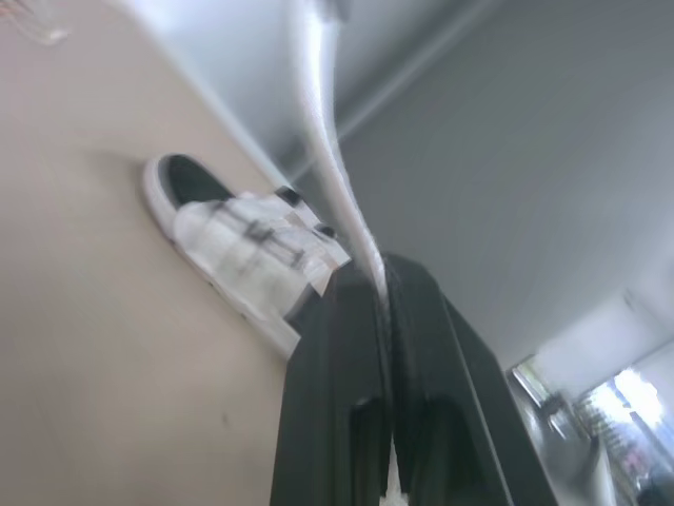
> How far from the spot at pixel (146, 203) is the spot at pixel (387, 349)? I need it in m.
0.292
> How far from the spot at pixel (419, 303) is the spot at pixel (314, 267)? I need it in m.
0.236
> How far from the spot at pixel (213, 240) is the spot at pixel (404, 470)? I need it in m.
0.250
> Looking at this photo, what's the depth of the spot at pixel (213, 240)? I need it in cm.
29.2
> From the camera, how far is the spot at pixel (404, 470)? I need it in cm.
6.7
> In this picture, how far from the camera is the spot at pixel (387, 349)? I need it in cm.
6.9
